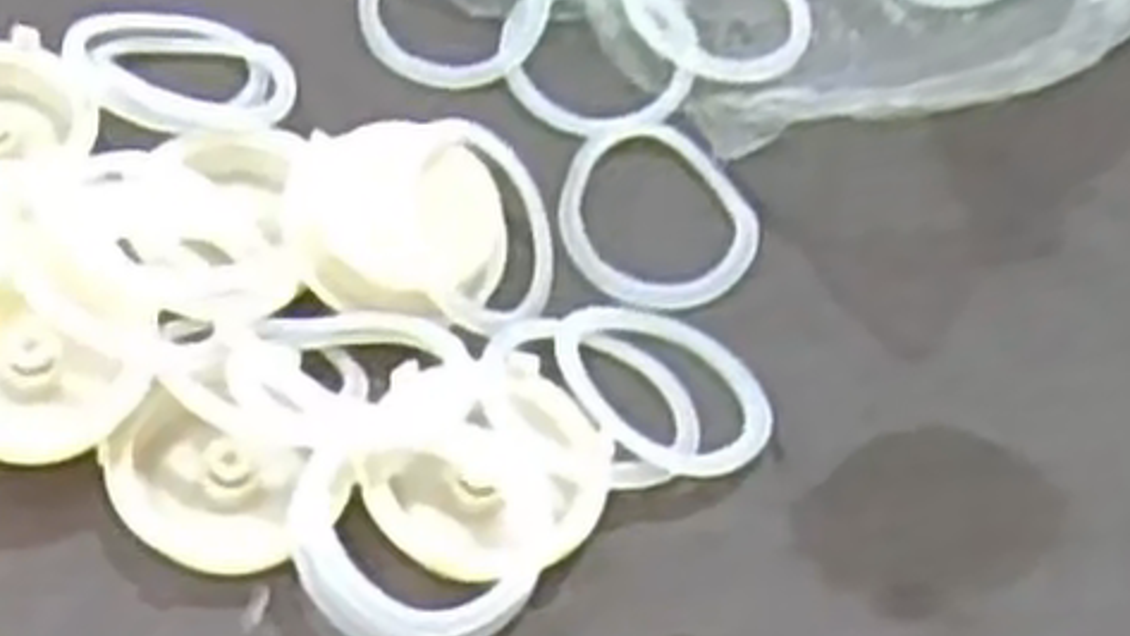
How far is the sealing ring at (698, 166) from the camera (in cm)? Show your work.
Opposite edges: (557, 219), (759, 219)
Real size ≈ 5.5 cm
Apparent size = 759 - 557 = 202 px
Focal length ≈ 1780 px
Depth = focal length · real size / apparent size = 1780 · 5.5 / 202 = 48.5 cm
